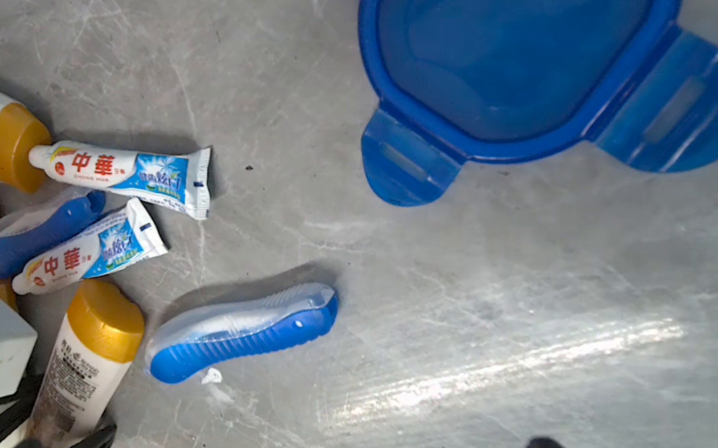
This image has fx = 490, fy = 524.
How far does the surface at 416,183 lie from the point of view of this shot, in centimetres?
17.3 centimetres
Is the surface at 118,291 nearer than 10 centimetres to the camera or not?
No
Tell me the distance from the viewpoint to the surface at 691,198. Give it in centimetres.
15.3 centimetres
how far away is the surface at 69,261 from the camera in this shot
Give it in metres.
0.229 metres
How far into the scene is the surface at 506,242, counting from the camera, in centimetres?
17.2 centimetres
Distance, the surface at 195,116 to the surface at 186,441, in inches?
6.2 inches
